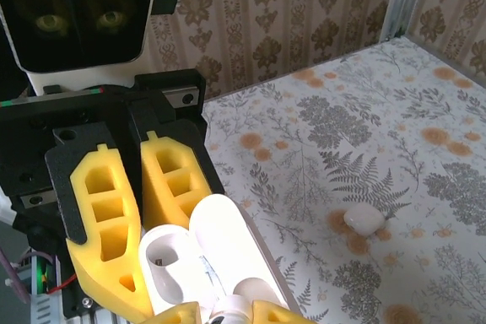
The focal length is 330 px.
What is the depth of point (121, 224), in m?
0.117
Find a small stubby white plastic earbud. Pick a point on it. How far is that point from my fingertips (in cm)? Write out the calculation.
Where the fingertips would meet: pixel (222, 321), depth ≈ 9.3 cm
Small stubby white plastic earbud: pixel (363, 217), depth ≈ 44.8 cm
Ahead = object depth − fingertip depth = 44.8 − 9.3 = 35.5 cm
Right of the fingertips ≈ 19.6 cm
Down from the fingertips ≈ -0.6 cm
Distance = √(ahead² + right² + down²) = √(35.5² + 19.6² + (-0.6)²) = 40.6 cm
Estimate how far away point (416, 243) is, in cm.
43.6
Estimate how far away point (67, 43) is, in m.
0.105
